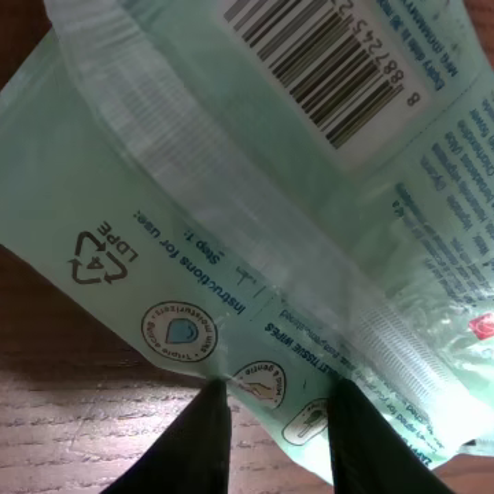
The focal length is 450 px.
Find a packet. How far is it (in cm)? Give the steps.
Pixel: (294, 218)
Opposite edges: (228, 377), (470, 25)
Apparent span = sqrt((470 - 228)**2 + (377 - 25)**2) = 427 px
Actual span ~ 8.8 cm
Distance = focal length * actual span / apparent span = 450 * 8.8 / 427 = 9.3 cm
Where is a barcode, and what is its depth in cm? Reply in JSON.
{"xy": [321, 48], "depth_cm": 8.2}
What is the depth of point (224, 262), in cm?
8.9
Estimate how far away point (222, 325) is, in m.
0.092
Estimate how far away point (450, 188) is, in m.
0.096
